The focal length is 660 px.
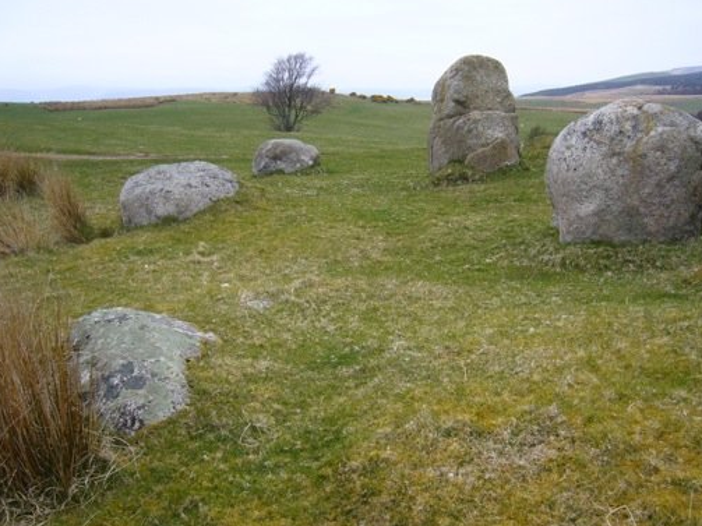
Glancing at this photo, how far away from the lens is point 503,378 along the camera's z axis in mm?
7135

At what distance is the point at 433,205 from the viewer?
1790 centimetres

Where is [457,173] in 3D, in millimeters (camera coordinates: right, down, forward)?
(3377, -2843, 20734)

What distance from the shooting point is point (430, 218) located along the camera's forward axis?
648 inches

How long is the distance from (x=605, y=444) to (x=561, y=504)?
852mm

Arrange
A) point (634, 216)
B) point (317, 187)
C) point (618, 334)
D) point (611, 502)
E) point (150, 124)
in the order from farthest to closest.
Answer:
point (150, 124)
point (317, 187)
point (634, 216)
point (618, 334)
point (611, 502)

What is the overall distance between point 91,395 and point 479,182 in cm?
1622

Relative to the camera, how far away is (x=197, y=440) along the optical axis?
6.48m

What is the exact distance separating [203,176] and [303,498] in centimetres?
1305

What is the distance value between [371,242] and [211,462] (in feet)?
29.3

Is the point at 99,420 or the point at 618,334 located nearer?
the point at 99,420

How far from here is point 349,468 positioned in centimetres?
584

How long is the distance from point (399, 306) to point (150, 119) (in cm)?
6000

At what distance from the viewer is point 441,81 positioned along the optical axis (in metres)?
21.8

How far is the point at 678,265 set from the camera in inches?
422

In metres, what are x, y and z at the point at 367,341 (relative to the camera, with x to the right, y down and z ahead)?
(0.23, 1.06, 8.92)

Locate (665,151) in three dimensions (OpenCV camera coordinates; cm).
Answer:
(548, -195, 1125)

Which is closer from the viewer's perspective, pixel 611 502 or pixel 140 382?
pixel 611 502

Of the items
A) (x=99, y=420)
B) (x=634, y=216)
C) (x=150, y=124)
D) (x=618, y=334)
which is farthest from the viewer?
(x=150, y=124)

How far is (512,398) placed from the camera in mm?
6617

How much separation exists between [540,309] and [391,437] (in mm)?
4250

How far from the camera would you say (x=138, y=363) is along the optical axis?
710 centimetres

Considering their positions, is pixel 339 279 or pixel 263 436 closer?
pixel 263 436
